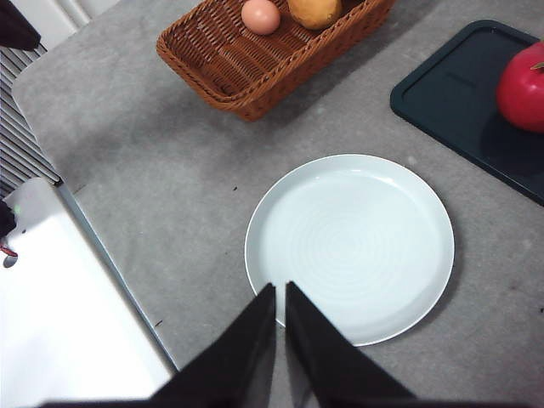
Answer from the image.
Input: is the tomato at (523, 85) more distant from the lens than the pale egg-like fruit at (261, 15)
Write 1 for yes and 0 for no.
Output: 0
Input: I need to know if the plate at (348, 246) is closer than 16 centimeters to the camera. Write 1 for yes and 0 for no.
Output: 0
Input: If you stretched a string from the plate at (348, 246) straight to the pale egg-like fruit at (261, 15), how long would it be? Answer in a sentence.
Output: distance from the plate at (348, 246) to the pale egg-like fruit at (261, 15) is roughly 32.5 centimeters
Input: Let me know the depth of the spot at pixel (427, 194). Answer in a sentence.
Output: The spot at pixel (427, 194) has a depth from the camera of 34.8 centimeters.
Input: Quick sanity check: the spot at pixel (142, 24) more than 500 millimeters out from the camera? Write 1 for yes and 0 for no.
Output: 1
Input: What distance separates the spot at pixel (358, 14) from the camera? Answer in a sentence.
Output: In camera coordinates, the spot at pixel (358, 14) has a depth of 41.7 centimeters.
